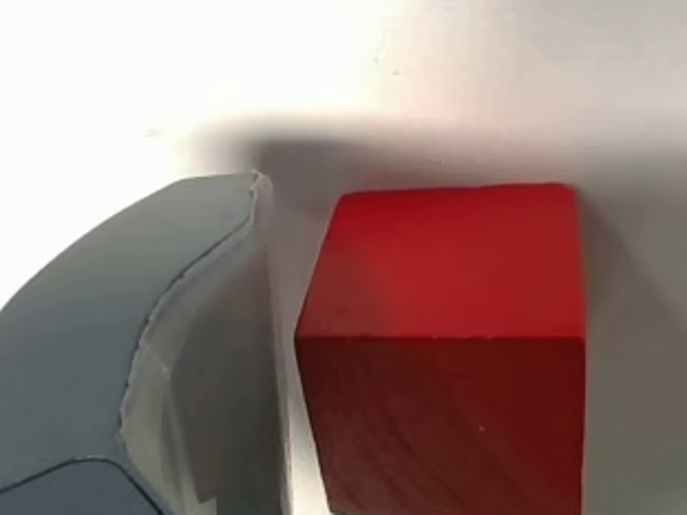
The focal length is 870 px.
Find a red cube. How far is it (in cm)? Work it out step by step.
Position in the image: (440, 328)
Opposite edges: (299, 356), (584, 356)
Span in the image = 584 - 299 = 285 px
True span ≈ 3.8 cm
Distance from the camera = focal length * true span / span in the image = 870 * 3.8 / 285 = 11.6 cm
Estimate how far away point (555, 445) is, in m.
0.118
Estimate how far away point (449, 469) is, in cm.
12.5
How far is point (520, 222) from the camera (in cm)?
13.3
